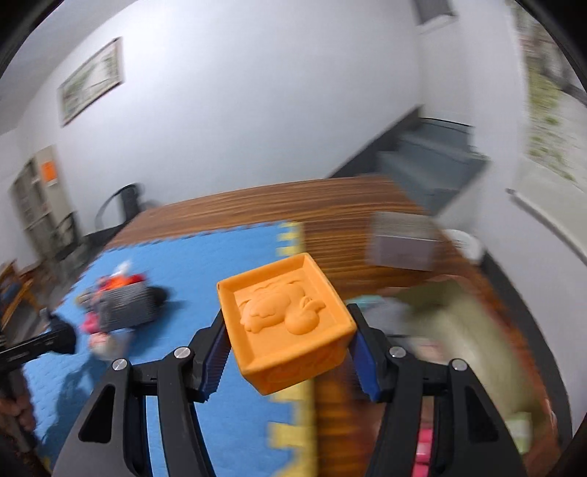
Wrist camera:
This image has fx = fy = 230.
farther one between the block @ 285,322 and the table @ 342,227:
the table
deeper of pixel 341,426 and pixel 306,115:
pixel 306,115
farthest of pixel 118,246 and pixel 174,394:
pixel 118,246
Distance (the block @ 285,322, the table @ 342,227):
38.9 cm
